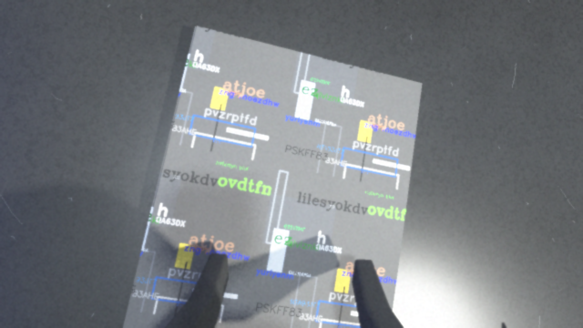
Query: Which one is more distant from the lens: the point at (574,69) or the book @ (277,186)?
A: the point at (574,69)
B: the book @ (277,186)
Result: A
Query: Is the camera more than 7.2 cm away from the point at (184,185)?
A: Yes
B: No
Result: A
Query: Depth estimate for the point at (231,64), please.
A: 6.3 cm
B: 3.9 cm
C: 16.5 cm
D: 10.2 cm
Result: C
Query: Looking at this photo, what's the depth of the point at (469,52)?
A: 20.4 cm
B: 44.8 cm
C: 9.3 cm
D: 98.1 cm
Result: A
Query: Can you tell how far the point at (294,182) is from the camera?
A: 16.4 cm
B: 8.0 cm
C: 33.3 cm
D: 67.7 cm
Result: A
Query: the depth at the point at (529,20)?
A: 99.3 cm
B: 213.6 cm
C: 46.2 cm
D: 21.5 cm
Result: D
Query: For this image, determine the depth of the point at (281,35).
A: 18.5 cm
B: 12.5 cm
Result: A
